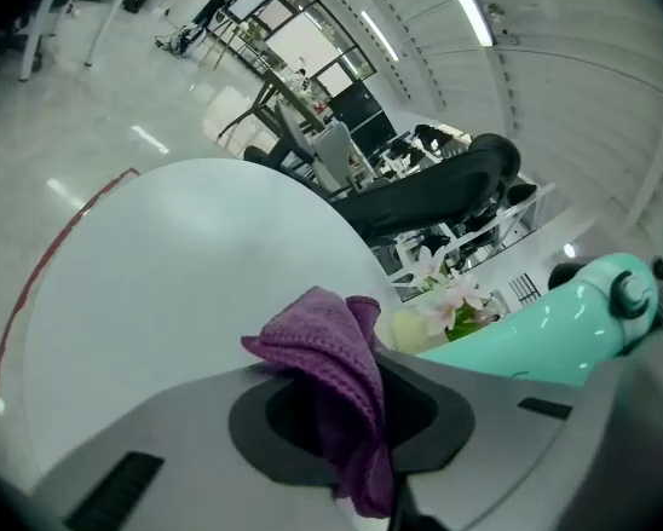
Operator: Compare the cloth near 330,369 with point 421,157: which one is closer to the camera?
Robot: the cloth near 330,369
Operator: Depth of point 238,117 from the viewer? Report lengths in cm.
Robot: 112.4cm
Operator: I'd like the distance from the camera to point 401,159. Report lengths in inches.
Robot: 80.1in
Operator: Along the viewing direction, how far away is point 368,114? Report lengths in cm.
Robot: 161.5cm
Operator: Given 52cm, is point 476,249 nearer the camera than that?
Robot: no
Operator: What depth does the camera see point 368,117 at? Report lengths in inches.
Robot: 64.9in
